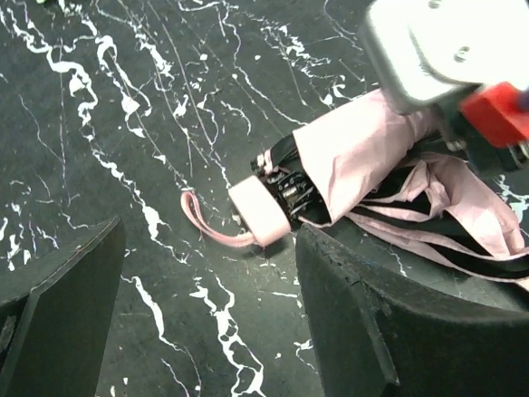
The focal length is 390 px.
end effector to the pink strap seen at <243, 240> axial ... 6.9 cm
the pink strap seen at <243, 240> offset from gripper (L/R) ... Right: 2.4 cm
